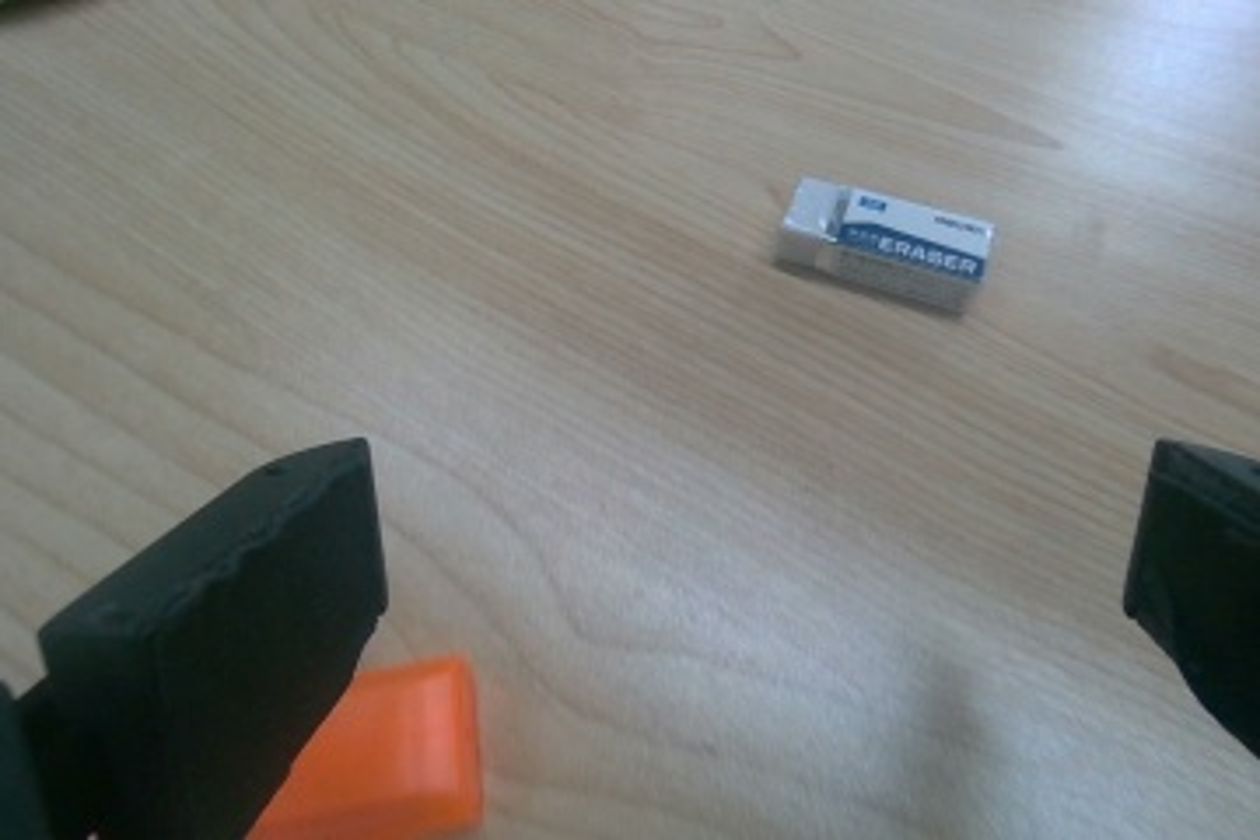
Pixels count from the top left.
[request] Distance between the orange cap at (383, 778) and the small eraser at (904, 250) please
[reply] about 13.3 centimetres
